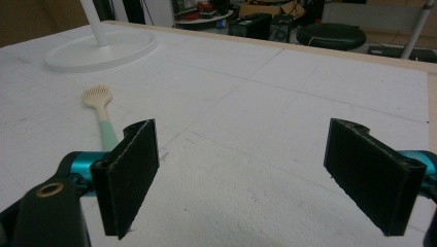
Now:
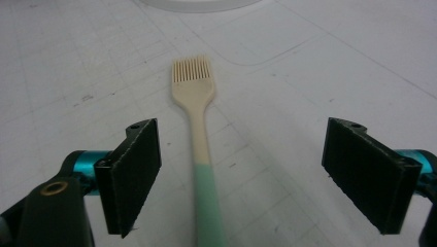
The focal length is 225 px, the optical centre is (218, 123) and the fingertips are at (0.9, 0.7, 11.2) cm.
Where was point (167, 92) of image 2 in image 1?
[81, 104]
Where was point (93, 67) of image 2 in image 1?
[25, 106]
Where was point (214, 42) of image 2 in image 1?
[111, 79]
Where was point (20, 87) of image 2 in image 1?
out of view
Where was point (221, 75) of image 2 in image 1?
[115, 90]
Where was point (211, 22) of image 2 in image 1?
[108, 72]
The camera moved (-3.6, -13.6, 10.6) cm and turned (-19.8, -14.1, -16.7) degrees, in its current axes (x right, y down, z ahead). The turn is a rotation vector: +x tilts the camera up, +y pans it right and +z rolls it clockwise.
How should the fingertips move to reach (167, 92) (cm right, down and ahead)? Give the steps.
Match in image 1: (81, 104)
Lens distortion: small
Corrected for the turn = (81, 104) rotated by (19.8, 14.1, 16.7) degrees = (159, -5)
Parallax in y = -5 − 92 = -97 px
Pixels from centre = -5 − 123 = -128 px
Depth = (focal length × move down − pixels from centre × move ahead) / parallax = (225 × (-13.6) − (-128) × 10.6) / (-97) = (-3060 − (-1356.8)) / (-97) = -1703.2 / (-97) = 17.6 cm
Right of the camera = (x − centre x) × depth / focal length = (167 − 218) × 17.6 / 225 = -4.0 cm
Down from the camera = (y − centre y) × depth / focal length = (92 − 123) × 17.6 / 225 = -2.4 cm
Offset = (right, down, depth) − fingertips = (-4.0, -2.4, 17.6) − (0.9, 0.7, 11.2) = (-4.9, -3.1, 6.4) cm
Is that point where the fingertips would close? no
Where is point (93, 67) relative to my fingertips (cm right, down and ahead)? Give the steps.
Match in image 1: (25, 106)
Lens distortion: small
Corrected for the turn = (25, 106) rotated by (19.8, 14.1, 16.7) degrees = (111, -15)
Parallax in y = -15 − 67 = -82 px
Pixels from centre = -15 − 123 = -138 px
Depth = (focal length × move down − pixels from centre × move ahead) / parallax = (225 × (-13.6) − (-138) × 10.6) / (-82) = (-3060 − (-1462.8)) / (-82) = -1597.2 / (-82) = 19.5 cm
Right of the camera = (x − centre x) × depth / focal length = (93 − 218) × 19.5 / 225 = -10.8 cm
Down from the camera = (y − centre y) × depth / focal length = (67 − 123) × 19.5 / 225 = -4.9 cm
Offset = (right, down, depth) − fingertips = (-10.8, -4.9, 19.5) − (0.9, 0.7, 11.2) = (-11.7, -5.6, 8.3) cm
Is that point where the fingertips would close? no
